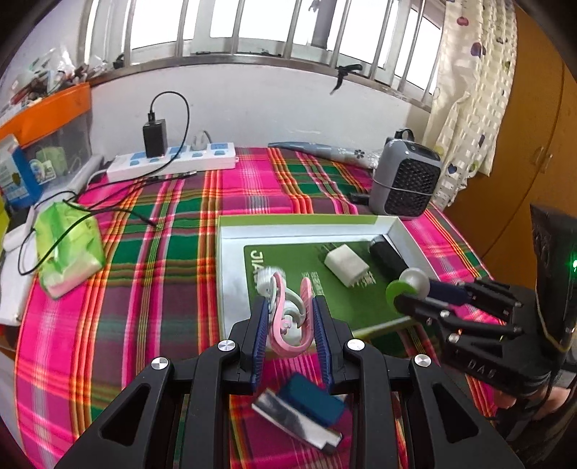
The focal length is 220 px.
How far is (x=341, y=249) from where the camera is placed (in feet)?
0.800

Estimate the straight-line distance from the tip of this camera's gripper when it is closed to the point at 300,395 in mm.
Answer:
78

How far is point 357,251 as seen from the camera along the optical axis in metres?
0.274

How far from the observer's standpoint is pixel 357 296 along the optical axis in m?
0.227

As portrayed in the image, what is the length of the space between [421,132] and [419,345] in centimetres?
84.1

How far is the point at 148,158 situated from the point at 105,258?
8.75 inches

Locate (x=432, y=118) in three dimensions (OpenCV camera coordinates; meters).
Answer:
(0.467, -0.410, 0.515)

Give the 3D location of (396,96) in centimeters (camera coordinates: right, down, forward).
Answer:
(36.9, -50.4, 56.0)

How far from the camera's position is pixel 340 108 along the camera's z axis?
56.0cm

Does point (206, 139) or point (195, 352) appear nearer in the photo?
point (195, 352)

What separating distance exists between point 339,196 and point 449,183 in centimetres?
78.1

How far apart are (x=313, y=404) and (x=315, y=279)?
0.424 ft

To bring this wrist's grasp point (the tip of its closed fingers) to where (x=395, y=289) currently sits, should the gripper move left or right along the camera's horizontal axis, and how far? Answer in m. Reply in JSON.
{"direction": "right", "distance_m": 0.091}

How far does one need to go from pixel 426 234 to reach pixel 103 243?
0.498m

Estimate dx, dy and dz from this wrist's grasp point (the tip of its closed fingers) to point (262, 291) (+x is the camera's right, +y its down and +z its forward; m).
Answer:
(-0.022, 0.006, 0.063)

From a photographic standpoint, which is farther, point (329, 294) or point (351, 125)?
point (351, 125)

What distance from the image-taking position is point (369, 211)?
343 millimetres

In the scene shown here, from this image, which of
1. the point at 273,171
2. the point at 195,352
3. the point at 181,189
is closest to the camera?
the point at 195,352

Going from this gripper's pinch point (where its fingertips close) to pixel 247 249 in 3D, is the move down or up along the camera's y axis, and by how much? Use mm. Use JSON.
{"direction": "up", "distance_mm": 30}

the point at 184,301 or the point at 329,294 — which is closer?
the point at 184,301

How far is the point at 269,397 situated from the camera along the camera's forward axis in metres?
0.138

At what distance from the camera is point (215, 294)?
0.202 metres

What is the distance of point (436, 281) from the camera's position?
16.5cm

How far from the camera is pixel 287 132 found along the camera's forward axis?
0.579m

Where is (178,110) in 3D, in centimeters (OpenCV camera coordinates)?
(-27.5, -34.0, 43.7)

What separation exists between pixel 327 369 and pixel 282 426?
4.17 inches

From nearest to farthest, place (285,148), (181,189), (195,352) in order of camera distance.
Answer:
1. (195,352)
2. (181,189)
3. (285,148)
